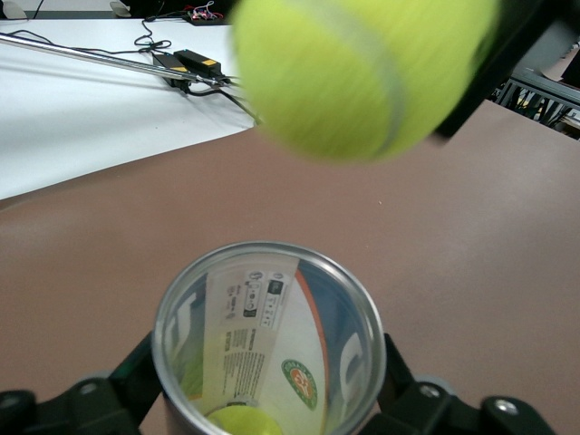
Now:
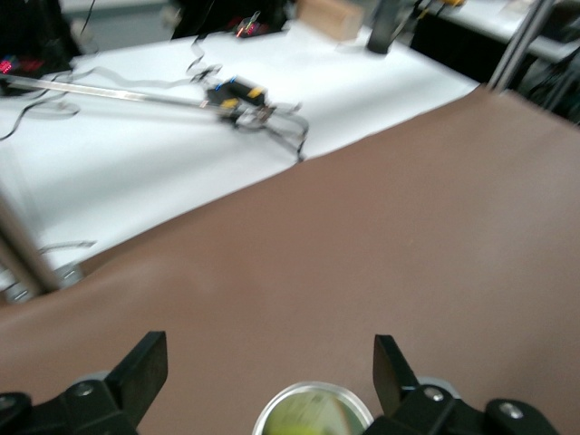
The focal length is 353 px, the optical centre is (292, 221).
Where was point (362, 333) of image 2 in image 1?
hidden
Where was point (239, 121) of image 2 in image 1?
[190, 86]
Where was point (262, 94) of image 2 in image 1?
[215, 66]
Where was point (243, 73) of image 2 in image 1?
[193, 49]
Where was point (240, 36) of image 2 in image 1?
[194, 20]
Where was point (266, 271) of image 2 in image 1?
[217, 224]
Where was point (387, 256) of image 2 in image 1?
[357, 213]
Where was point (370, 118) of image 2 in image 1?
hidden
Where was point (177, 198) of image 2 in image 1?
[109, 151]
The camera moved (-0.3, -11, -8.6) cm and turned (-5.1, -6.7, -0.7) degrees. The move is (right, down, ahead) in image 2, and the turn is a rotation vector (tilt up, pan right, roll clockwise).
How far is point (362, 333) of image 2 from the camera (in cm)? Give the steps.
In image 1: hidden, so can't triangulate
Estimated depth ≈ 47.1 cm
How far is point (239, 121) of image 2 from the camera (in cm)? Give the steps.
In image 1: (190, 86)
Lens distortion: small
Without the rotation = (190, 86) rotated by (5.1, 6.7, 0.7) degrees = (232, 52)
Shift in y = 52 − 121 = -69 px
Pixels from centre = 52 − 221 = -169 px
Depth = (focal length × move down − pixels from centre × move ahead) ÷ shift = (353 × (-11) − (-169) × (-8.6)) ÷ (-69) = (-3883 − 1453.4) ÷ (-69) = -5336.4 ÷ (-69) = 77.3 cm
